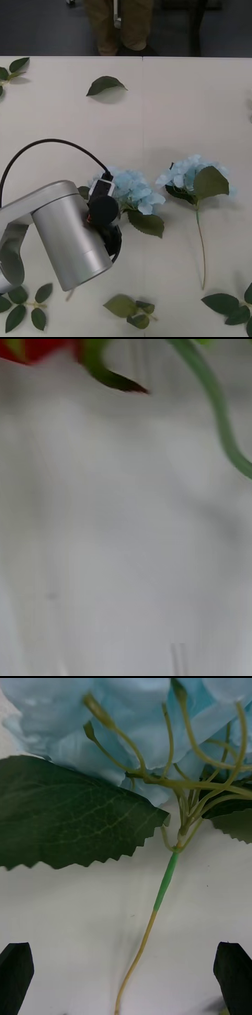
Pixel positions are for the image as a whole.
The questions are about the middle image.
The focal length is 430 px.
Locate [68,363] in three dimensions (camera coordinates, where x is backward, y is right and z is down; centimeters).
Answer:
(-17.3, -2.2, -5.5)

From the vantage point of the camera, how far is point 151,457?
0.580 ft

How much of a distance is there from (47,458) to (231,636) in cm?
11.1

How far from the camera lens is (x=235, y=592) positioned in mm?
185

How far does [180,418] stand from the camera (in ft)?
0.575

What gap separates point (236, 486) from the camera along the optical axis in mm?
179

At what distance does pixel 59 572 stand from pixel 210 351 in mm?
107

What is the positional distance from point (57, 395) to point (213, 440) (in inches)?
2.51

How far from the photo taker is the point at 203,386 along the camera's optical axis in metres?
0.170

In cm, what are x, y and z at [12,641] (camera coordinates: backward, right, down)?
(-15.2, -4.1, 4.8)

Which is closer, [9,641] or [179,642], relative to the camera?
[9,641]

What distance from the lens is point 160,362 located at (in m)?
0.172

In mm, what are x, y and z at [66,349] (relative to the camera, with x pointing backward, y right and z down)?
(-172, -23, -60)

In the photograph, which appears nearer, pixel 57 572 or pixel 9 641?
pixel 9 641

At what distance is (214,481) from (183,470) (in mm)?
13

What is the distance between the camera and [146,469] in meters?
0.178

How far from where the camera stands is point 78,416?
175 mm

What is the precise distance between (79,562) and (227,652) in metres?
0.078

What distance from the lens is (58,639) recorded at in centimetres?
18.3

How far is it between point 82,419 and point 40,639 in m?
0.090
